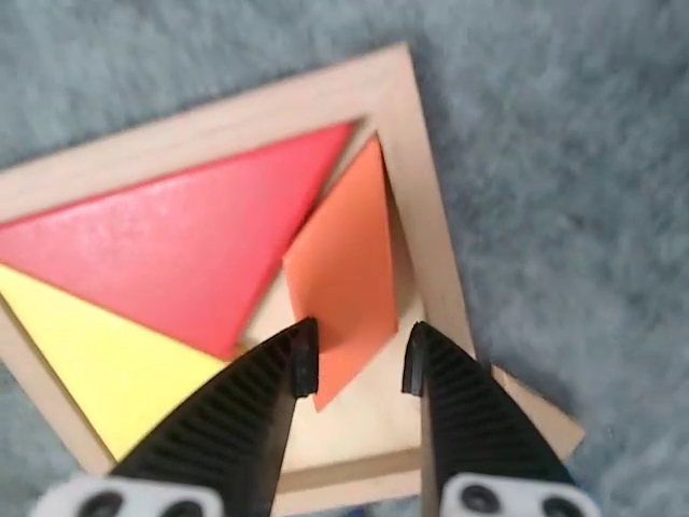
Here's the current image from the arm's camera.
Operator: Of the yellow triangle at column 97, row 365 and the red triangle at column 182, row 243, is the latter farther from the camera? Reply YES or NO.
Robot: NO
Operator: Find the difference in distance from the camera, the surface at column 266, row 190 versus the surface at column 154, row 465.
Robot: around 3.5 centimetres
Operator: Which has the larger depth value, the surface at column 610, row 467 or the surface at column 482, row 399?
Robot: the surface at column 610, row 467
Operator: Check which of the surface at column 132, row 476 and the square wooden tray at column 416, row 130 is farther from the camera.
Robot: the square wooden tray at column 416, row 130
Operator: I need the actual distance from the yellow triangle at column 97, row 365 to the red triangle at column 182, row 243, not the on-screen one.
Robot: around 5.1 centimetres
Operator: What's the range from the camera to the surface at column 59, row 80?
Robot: around 10.7 centimetres
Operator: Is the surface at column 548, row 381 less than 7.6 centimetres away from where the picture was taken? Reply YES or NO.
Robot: NO
